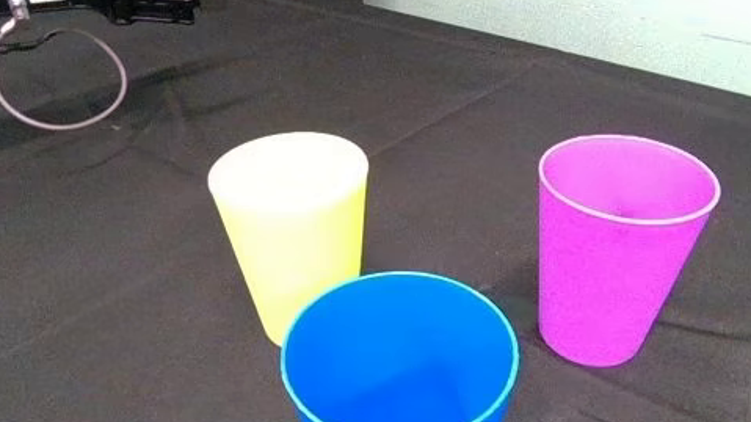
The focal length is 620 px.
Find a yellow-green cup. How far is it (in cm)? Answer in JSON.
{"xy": [286, 189], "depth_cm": 27.8}
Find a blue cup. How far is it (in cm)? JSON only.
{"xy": [400, 360], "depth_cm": 20.9}
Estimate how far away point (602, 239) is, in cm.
21.4
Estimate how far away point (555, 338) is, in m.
0.264
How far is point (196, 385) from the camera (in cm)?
26.8
